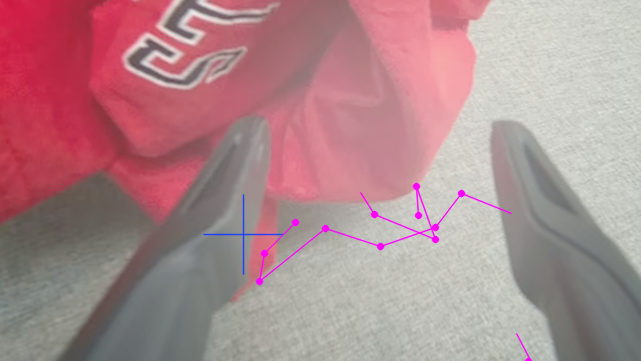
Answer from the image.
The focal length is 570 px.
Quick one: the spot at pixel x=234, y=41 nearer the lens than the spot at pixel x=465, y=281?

Yes.

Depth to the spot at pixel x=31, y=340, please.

14.7 cm.

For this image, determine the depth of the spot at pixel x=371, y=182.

14.1 cm.

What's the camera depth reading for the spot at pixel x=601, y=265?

7.5 cm.

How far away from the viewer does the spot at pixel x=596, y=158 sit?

24.7 cm.

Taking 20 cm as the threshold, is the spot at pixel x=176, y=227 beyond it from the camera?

No.

